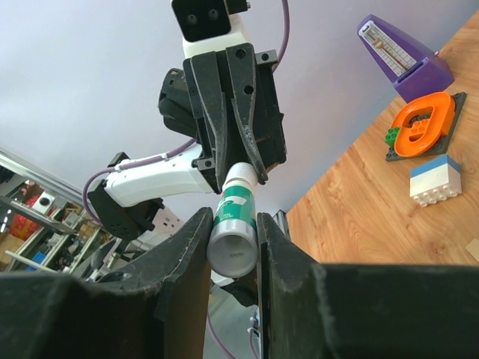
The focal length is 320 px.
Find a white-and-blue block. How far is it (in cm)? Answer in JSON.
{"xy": [435, 177], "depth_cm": 49.0}
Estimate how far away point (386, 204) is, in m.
0.593
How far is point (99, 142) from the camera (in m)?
0.850
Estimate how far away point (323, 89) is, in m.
0.791
